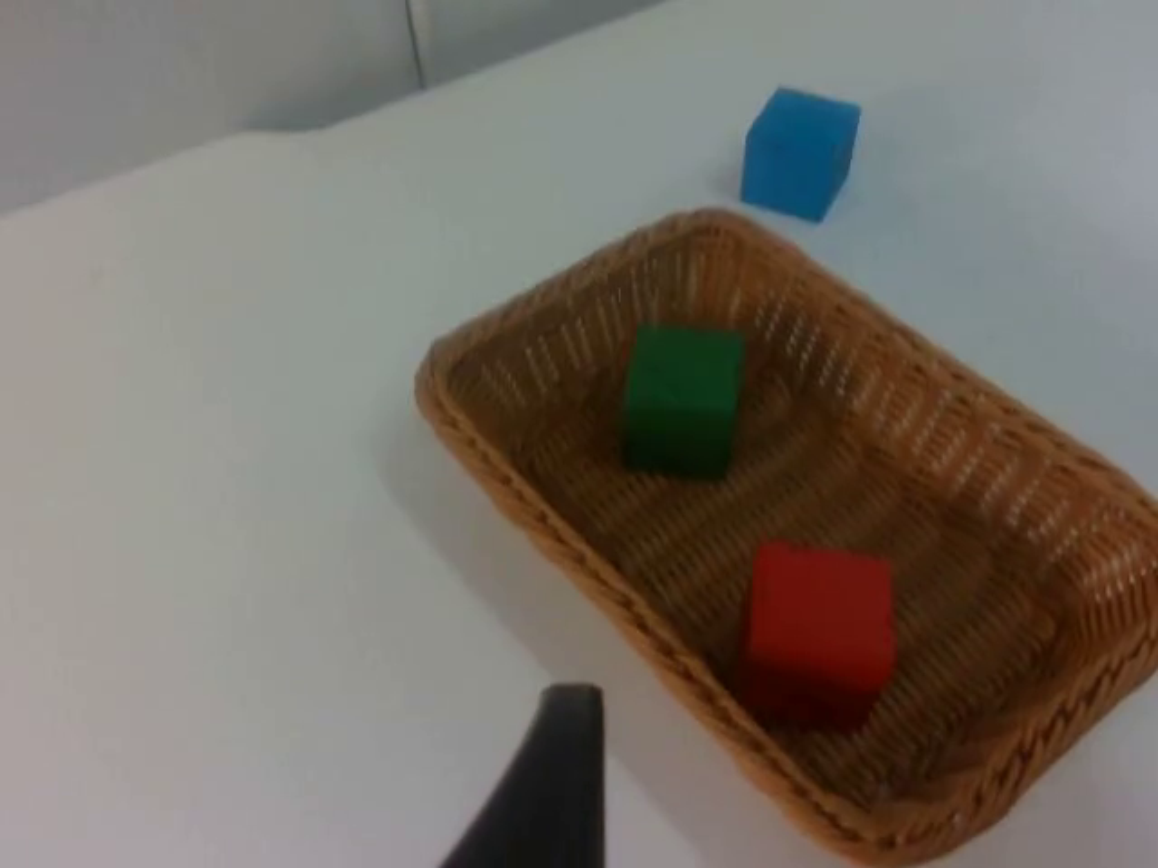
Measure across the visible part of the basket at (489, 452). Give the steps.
Physical size ≈ 29.3 cm
Edges: (589, 257), (1062, 754)
Size in the image = √((1062 - 589)² + (754 - 257)²) = 686 px
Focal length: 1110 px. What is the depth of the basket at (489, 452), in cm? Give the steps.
Distance from the camera = focal length · physical size / size in the image = 1110 · 29.3 / 686 = 47.4 cm
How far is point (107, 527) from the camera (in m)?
0.519
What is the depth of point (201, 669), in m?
0.469
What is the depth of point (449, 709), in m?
0.453
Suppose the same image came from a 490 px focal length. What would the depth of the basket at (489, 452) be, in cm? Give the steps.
Distance from the camera = focal length · physical size / size in the image = 490 · 29.3 / 686 = 20.9 cm
